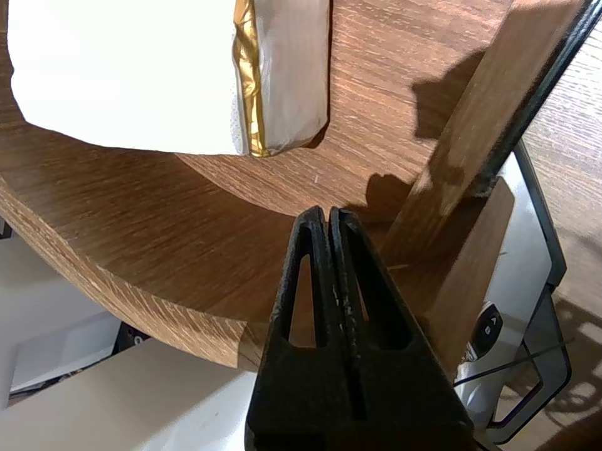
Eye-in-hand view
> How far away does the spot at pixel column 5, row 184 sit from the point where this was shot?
Roughly 7.3 inches.
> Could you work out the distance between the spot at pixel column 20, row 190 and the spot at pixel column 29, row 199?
Roughly 0.3 inches.
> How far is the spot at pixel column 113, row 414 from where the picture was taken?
Roughly 6.1 inches.
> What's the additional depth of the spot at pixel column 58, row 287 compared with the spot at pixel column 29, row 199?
Roughly 1.8 inches.
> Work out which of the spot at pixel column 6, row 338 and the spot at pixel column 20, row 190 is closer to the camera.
The spot at pixel column 20, row 190.
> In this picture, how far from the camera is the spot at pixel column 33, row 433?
Roughly 5.4 inches.
